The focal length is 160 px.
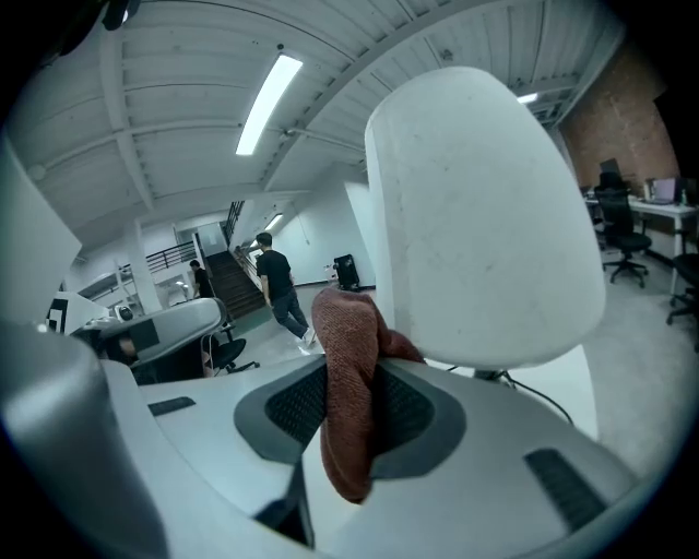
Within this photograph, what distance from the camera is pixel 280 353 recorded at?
82.06 inches

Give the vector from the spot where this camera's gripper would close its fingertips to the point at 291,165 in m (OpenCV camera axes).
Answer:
(-1.063, -2.030, 2.467)

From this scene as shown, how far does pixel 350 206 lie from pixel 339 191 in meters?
0.420

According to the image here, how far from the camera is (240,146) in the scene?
1.274 m

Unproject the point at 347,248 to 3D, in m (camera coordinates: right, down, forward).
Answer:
(-0.058, -0.579, 3.552)

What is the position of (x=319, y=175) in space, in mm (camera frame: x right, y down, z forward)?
(-684, -2203, 3300)

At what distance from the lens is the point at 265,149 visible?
6.313 feet

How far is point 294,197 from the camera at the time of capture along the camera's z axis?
394.0cm

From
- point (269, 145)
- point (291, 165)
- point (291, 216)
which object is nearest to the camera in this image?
point (269, 145)

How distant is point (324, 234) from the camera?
3.827 metres

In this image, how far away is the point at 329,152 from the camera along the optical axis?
8.502 feet

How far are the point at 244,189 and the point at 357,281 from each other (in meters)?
2.927

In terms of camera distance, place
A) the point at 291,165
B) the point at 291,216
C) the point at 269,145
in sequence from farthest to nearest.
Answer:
1. the point at 291,216
2. the point at 291,165
3. the point at 269,145

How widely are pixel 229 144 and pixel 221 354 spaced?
2567mm

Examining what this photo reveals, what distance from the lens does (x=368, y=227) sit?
3.403m

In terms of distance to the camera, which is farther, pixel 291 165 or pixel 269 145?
pixel 291 165

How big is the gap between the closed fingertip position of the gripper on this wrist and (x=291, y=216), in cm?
486.5

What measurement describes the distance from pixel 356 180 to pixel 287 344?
3445 millimetres

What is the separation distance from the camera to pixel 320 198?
3526mm

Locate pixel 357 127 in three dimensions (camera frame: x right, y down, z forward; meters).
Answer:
(0.114, -2.357, 2.118)

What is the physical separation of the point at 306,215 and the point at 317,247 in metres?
0.856

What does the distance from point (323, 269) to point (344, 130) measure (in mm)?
3062

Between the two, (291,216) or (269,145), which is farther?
(291,216)

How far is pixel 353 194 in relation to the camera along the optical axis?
10.515 ft
